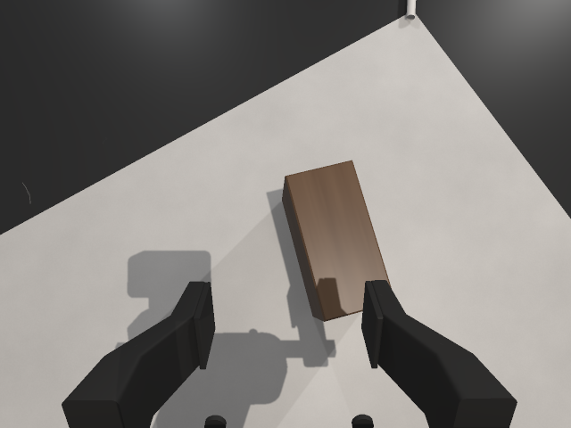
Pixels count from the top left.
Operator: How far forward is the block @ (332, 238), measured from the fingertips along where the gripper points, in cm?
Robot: 5.9
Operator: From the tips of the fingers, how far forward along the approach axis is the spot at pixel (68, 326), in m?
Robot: 0.070
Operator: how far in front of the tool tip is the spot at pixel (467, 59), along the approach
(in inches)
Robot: 7.6
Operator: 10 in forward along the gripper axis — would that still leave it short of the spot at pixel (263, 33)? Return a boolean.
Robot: false
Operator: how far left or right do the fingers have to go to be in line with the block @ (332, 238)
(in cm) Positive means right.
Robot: 2.3
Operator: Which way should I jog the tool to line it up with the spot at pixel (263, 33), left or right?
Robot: left
